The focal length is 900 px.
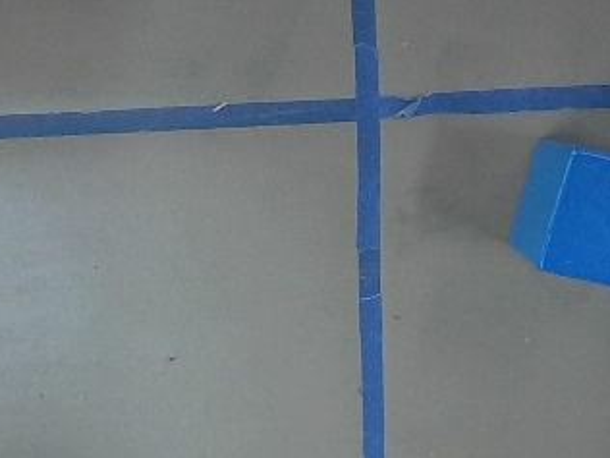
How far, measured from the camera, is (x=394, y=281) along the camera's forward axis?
40.9cm

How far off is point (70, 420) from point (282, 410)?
10.1 cm

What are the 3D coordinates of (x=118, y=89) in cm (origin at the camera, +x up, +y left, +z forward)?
(6.0, 8.0, 39.1)

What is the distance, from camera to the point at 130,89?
15.42 inches

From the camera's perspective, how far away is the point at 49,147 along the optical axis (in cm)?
39.5

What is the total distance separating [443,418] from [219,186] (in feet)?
0.496

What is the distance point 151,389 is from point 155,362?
1.4 centimetres

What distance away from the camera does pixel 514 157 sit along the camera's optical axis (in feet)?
1.312

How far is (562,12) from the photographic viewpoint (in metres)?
0.390

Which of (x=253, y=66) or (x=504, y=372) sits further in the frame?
(x=504, y=372)

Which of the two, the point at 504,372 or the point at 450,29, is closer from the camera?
the point at 450,29

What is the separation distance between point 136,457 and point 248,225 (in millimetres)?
125

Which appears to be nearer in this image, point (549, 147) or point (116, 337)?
point (549, 147)

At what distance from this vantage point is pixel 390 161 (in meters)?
0.399

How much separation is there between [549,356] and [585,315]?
0.082 ft

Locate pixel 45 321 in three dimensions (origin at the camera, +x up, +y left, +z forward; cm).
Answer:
(-4.3, 12.0, 40.9)

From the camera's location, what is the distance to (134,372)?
414 millimetres

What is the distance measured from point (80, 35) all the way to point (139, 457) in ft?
0.638

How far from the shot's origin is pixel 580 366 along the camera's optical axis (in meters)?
0.418

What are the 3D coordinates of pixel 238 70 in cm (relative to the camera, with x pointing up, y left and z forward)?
(6.7, 2.9, 39.1)

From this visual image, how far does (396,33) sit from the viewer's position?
39.0cm
